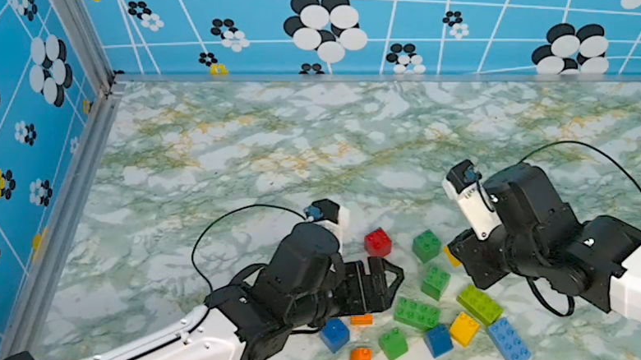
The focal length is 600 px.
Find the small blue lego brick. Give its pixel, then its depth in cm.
(439, 342), 88.3 cm
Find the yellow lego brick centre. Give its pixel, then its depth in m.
(464, 329), 0.882 m
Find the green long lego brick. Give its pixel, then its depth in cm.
(412, 312), 90.1 cm
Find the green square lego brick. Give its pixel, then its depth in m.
(426, 244), 0.954 m
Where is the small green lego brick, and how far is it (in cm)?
(394, 342), 87.2 cm
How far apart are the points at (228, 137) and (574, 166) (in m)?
0.640
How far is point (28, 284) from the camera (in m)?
1.003
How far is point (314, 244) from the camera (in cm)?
65.9
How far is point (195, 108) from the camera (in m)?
1.188
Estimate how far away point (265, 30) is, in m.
1.188
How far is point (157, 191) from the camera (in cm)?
106.4
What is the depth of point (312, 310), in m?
0.699
